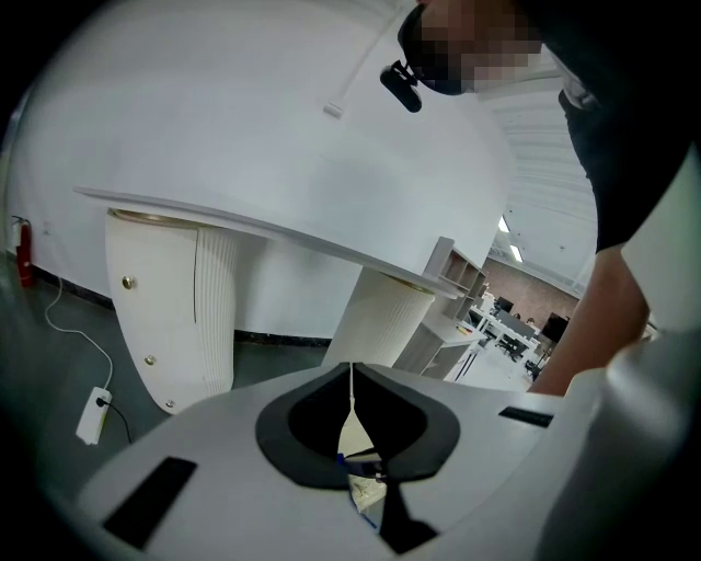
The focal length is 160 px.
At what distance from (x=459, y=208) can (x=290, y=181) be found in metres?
1.240

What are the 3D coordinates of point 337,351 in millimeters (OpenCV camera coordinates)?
(-50, 278, 645)

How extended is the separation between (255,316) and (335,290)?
0.486 m

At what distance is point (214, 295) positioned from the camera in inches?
13.40

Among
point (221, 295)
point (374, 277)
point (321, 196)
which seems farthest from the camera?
point (321, 196)

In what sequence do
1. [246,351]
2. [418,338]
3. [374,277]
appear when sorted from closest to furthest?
[374,277] < [246,351] < [418,338]

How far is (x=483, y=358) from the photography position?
296.2 centimetres

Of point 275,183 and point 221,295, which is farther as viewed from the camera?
point 275,183

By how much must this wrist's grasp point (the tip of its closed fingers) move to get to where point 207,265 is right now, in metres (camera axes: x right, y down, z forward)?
(-0.317, -0.091, 0.184)

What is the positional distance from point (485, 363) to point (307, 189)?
14.370 feet

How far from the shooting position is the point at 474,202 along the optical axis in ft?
3.829

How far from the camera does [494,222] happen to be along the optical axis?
1.429 m

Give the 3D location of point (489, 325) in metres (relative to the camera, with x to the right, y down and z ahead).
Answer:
(3.864, 1.200, 3.748)

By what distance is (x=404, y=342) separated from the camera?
22.85 inches

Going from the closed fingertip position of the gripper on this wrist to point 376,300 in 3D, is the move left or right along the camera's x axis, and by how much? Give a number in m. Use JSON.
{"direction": "right", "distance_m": 0.076}

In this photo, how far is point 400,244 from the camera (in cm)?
102.0

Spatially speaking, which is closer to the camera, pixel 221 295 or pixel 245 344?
pixel 221 295

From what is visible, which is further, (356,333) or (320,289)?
(320,289)

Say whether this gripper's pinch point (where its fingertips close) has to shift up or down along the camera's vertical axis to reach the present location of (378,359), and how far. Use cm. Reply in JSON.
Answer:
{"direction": "down", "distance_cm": 23.3}

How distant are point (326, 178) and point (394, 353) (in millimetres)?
822

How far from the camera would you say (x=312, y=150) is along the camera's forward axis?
2.053 ft

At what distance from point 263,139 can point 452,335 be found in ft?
5.425

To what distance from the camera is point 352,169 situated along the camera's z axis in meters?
0.728

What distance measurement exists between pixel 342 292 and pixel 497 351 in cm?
539.7

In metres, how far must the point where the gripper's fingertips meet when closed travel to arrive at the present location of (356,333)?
0.486

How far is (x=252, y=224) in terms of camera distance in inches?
8.90

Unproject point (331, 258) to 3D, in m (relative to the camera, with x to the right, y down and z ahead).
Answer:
(-0.104, -0.137, 0.898)
